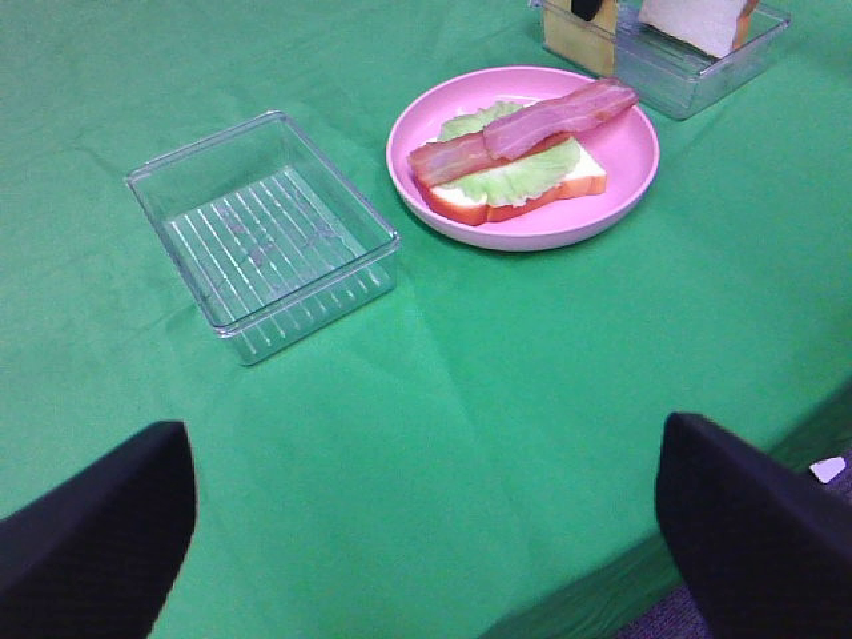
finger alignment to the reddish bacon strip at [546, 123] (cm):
right: 10.4, then up: 1.1
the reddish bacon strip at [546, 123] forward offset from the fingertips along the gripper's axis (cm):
43.3
